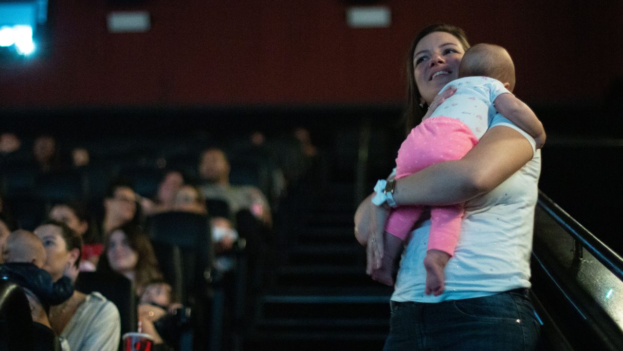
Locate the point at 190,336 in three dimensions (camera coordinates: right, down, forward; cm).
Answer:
(-47, 62, 293)

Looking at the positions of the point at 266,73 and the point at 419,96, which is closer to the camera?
the point at 419,96

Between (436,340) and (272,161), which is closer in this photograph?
(436,340)

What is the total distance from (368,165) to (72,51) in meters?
4.17

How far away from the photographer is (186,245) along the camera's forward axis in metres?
4.06

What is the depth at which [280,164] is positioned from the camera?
706 centimetres

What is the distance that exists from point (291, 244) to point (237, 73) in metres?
4.30

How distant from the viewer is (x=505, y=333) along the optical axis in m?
1.22

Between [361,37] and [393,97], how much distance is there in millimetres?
826

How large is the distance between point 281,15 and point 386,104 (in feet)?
5.59

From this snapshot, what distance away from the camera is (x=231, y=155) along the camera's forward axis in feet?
21.4

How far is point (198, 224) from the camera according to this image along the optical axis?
4062 millimetres

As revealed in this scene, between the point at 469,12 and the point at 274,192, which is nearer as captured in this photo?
the point at 274,192

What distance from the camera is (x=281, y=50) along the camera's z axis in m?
9.37

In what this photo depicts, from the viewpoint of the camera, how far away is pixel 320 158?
8.83 meters

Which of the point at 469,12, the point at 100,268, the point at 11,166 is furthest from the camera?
the point at 469,12

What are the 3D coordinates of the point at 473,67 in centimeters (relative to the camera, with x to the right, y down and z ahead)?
(30, -20, 142)

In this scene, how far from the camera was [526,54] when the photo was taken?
8.80 m

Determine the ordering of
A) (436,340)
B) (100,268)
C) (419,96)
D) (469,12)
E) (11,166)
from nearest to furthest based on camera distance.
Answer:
1. (436,340)
2. (419,96)
3. (100,268)
4. (11,166)
5. (469,12)

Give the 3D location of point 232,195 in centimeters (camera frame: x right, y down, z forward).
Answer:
(-56, 14, 535)

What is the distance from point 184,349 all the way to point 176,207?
1.73 meters

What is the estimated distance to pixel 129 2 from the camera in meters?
9.32

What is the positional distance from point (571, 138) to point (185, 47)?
19.5ft
